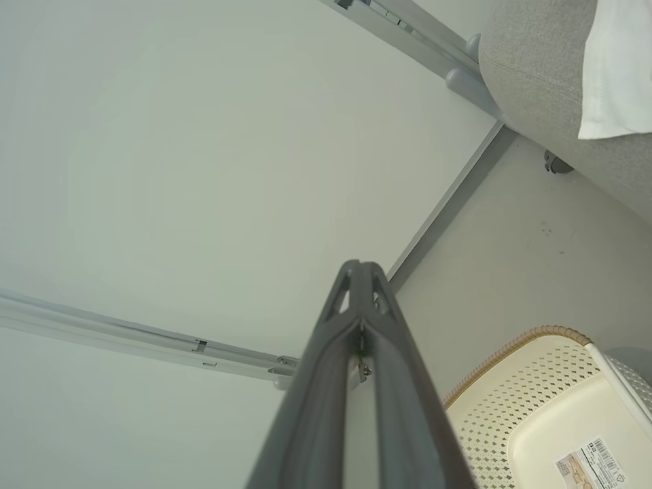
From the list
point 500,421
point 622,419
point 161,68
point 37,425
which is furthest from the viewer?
point 37,425

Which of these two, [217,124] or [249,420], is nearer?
[217,124]

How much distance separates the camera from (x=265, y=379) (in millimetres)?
1115

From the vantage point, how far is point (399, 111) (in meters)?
0.725

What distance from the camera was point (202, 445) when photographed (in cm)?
85.8

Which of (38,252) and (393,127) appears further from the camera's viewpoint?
(38,252)

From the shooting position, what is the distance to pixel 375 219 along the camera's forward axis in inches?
33.92

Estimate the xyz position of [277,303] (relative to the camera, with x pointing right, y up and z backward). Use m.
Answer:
(-0.145, -0.178, -1.009)

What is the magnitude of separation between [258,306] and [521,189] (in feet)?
2.543

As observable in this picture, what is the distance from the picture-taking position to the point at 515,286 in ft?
2.130

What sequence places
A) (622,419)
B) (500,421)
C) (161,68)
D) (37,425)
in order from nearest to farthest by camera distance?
(622,419) → (500,421) → (161,68) → (37,425)

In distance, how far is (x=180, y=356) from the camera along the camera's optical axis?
1068 mm

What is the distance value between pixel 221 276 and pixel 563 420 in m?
0.841

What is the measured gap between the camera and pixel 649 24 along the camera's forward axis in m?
0.187

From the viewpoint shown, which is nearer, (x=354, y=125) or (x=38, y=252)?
(x=354, y=125)

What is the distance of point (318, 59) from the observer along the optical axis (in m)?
0.675

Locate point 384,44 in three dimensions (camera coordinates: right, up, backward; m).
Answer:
(0.115, 0.388, -0.661)

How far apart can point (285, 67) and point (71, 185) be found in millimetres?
562

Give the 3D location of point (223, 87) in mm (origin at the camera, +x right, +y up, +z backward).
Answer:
(-203, 314, -701)

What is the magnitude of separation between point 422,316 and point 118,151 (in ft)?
2.747

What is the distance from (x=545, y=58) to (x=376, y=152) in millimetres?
492

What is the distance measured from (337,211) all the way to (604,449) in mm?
680

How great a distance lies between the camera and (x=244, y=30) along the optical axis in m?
0.652
